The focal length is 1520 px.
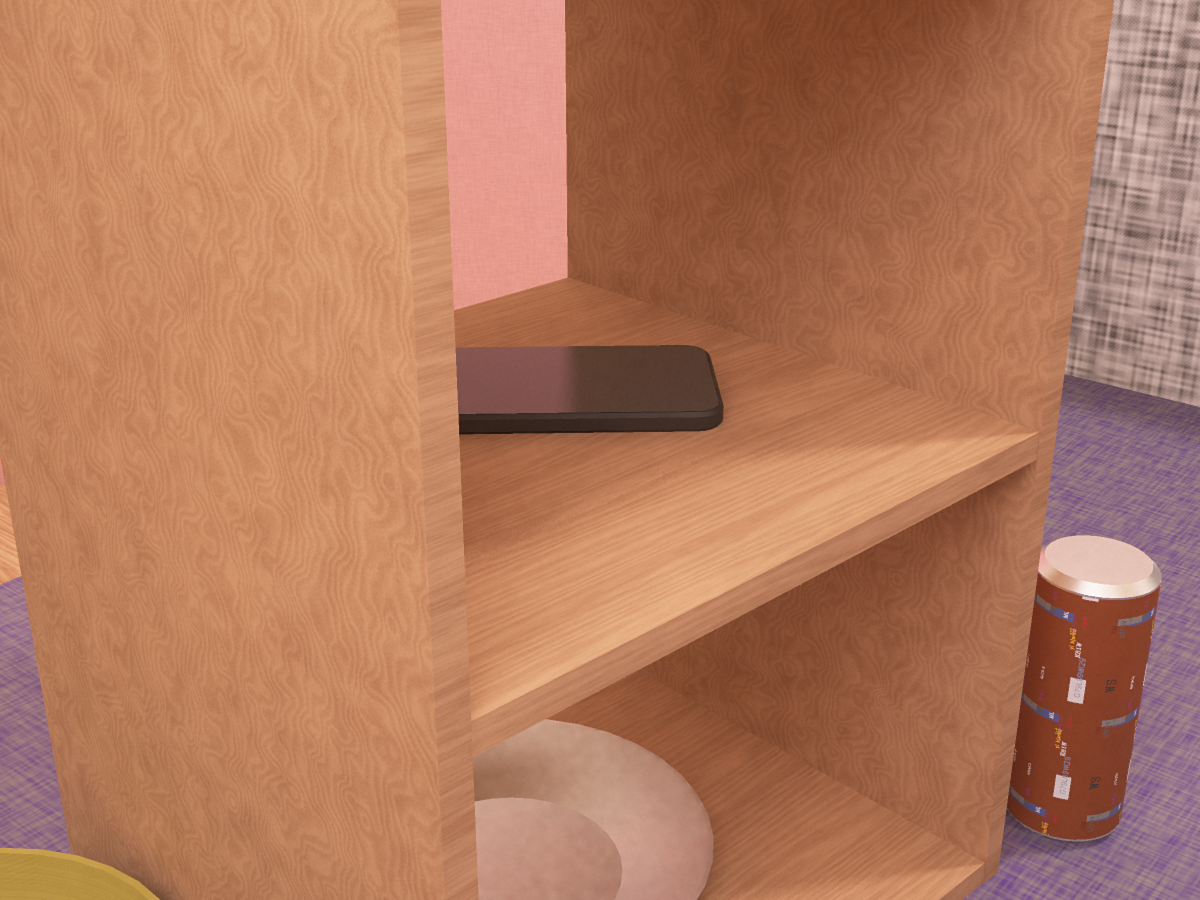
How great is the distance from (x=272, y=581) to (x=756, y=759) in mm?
356

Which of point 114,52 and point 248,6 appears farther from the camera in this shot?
point 114,52

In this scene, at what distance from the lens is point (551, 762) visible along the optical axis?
709mm

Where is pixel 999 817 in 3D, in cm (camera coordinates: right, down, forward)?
(17.3, 15.9, 65.8)

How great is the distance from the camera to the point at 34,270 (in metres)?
0.501

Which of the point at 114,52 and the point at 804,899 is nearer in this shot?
the point at 114,52

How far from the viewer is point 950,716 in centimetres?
65.3

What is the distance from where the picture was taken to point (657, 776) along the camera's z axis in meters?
0.688

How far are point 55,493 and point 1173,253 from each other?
2.878ft

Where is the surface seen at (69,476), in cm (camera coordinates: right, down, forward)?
(-18.4, 0.9, 53.0)

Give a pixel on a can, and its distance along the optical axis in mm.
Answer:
[1082, 687], 656 mm

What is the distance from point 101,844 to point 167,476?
222mm

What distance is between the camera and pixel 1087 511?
39.41 inches

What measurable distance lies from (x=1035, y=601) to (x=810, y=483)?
0.178 metres

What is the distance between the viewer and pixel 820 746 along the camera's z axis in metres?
0.718

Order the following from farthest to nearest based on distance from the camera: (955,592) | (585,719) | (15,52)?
(585,719), (955,592), (15,52)

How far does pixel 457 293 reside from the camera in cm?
299.4

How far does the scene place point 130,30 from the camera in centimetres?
40.7
